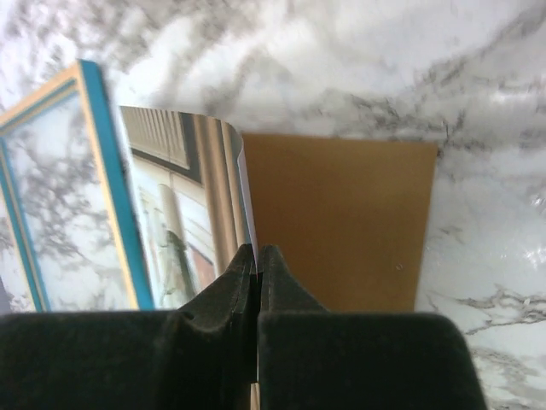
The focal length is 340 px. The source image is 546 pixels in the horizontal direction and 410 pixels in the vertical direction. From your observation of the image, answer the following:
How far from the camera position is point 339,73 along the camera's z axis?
0.783ft

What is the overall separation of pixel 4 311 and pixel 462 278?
90.1 centimetres

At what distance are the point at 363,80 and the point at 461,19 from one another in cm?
6.4

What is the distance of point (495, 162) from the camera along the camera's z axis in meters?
0.199

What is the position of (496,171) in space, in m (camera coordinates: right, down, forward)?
(0.133, -0.021, 0.200)

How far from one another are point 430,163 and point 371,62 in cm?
7.8

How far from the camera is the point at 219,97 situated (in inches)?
11.81

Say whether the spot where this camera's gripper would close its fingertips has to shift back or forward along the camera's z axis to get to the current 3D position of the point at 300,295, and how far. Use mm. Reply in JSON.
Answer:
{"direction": "back", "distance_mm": 62}

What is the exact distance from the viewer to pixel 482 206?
207 mm

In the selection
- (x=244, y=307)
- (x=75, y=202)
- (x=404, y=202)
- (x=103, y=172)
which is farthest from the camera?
(x=75, y=202)

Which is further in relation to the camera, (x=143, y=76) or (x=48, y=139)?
(x=48, y=139)

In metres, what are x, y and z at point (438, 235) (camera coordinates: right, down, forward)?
(0.110, 0.019, 0.224)

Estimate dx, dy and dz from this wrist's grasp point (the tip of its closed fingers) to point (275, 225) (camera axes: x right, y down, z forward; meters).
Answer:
(0.007, -0.003, 0.142)

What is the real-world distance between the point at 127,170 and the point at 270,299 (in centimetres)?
35.7

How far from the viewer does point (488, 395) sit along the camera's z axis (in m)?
0.228

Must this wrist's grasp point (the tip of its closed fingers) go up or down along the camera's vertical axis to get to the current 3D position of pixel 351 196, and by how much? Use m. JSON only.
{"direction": "up", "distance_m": 0.027}

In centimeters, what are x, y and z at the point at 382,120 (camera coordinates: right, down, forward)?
(7.4, -5.9, 22.9)

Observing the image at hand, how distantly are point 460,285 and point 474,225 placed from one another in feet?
0.141

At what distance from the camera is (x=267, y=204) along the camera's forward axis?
0.292 metres

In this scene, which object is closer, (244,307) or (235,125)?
(244,307)

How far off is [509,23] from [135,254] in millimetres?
393

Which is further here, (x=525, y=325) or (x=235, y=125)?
(x=235, y=125)

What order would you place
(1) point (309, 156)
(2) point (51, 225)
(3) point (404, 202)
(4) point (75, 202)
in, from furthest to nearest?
(2) point (51, 225) → (4) point (75, 202) → (1) point (309, 156) → (3) point (404, 202)

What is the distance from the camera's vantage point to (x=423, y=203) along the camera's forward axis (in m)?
0.223

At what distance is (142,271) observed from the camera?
395 mm

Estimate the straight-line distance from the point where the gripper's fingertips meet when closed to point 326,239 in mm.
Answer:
127

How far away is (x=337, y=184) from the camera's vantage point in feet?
0.833
